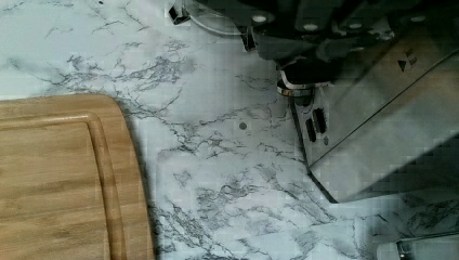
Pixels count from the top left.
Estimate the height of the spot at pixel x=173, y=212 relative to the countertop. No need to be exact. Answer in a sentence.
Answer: Its height is 0 centimeters.
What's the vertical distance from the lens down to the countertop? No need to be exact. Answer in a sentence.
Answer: The camera is at 25 centimeters.
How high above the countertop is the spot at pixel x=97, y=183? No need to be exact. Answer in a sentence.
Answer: Its height is 2 centimeters.
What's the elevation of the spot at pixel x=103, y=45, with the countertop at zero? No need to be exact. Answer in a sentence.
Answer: It's 0 centimeters up.
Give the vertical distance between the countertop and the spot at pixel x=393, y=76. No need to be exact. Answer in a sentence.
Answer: It's 13 centimeters up.
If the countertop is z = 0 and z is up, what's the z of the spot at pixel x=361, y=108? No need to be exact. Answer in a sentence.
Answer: Its height is 11 centimeters.
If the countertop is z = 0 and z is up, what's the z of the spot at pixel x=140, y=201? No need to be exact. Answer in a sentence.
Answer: It's 2 centimeters up.
